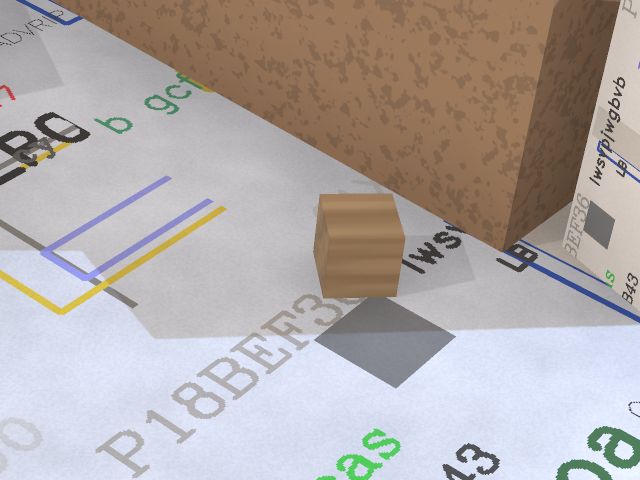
**I want the depth gap: how far behind the spot at pixel [156, 338] is the spot at pixel [197, 55]? Tell me briefly.**
93 millimeters, approximately.

**From the camera, how far is the block at pixel [358, 245]? Tell me briefly.**
Estimated at 388 millimeters.

**Can you tell how far the spot at pixel [552, 255] is from the camera? Tell me briefly.**
Around 422 millimeters.

**The spot at pixel [461, 237] is how far from the camera? Tell me briefly.**
Somewhere near 425 millimeters.

**Can you measure the spot at pixel [552, 255] to the spot at pixel [461, 237]? Tell me briefly.**
26 millimeters

**Depth of the spot at pixel [188, 291] from the viewer? Answer in a sentence.**
I'd say 395 millimeters.

